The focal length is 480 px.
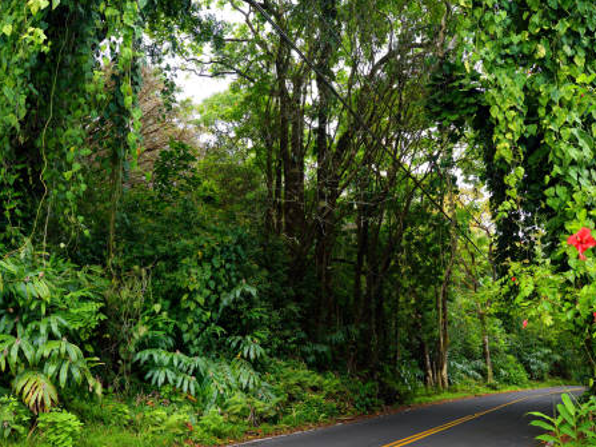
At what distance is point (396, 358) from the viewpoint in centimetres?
1572

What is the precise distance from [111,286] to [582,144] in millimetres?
7351

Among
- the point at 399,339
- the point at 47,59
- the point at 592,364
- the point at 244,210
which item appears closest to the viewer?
the point at 592,364

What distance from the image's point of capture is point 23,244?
6.99 meters

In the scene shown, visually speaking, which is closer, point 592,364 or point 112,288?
point 592,364

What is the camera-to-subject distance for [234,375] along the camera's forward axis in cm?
934

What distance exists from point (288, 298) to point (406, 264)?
4619mm

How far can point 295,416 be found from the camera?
9809 mm

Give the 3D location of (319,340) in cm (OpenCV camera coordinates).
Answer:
(58, 315, 1281)

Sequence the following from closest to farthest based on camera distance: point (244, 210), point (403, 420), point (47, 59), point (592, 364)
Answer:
point (592, 364), point (47, 59), point (403, 420), point (244, 210)

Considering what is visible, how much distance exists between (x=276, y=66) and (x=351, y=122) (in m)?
2.35

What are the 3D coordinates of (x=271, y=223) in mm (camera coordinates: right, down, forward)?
(-723, 6, 13233)

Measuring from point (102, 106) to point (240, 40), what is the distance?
6950 mm

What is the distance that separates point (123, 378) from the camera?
8054mm

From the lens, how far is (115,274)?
859 cm

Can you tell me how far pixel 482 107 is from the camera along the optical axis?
26.5 feet

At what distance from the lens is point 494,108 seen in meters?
5.91

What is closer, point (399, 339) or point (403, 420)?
point (403, 420)

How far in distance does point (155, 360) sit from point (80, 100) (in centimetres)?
443

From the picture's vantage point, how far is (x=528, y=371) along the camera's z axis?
33018 mm

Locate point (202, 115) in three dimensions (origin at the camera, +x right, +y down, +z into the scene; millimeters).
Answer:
(-3435, -3865, 17513)

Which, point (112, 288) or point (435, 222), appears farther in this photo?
point (435, 222)

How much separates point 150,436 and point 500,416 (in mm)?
9940
